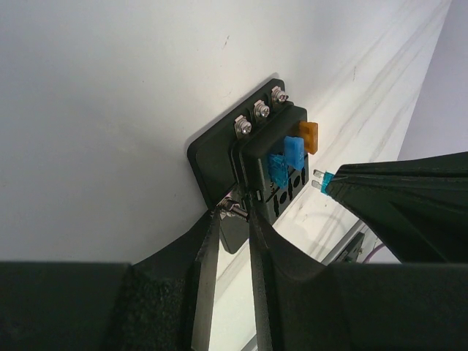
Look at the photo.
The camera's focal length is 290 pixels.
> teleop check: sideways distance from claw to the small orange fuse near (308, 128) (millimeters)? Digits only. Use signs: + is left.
-46
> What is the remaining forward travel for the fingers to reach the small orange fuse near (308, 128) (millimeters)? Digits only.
36
